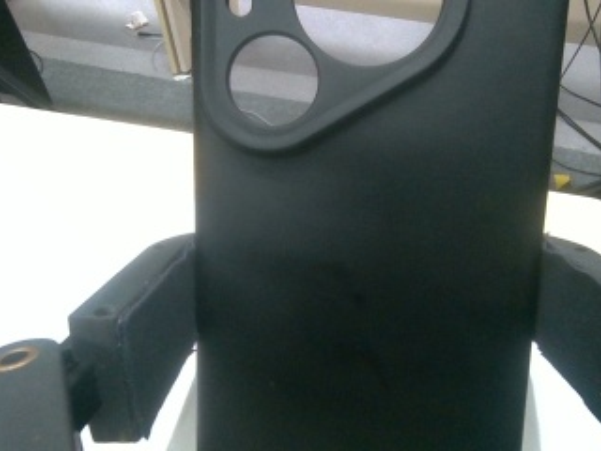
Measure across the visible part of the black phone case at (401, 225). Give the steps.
Actual size ≈ 7.2 cm
Edges: (196, 225), (541, 225)
Size in pixels = 541 − 196 = 345 px
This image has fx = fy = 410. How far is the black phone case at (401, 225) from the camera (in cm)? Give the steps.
Depth = focal length × actual size ÷ size in pixels = 410 × 7.2 ÷ 345 = 8.6 cm
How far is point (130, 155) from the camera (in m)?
0.35
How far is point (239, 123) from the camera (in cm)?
8.1
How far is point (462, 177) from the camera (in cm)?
8.0
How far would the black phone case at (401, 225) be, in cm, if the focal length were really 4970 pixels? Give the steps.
Depth = focal length × actual size ÷ size in pixels = 4970 × 7.2 ÷ 345 = 103.7 cm
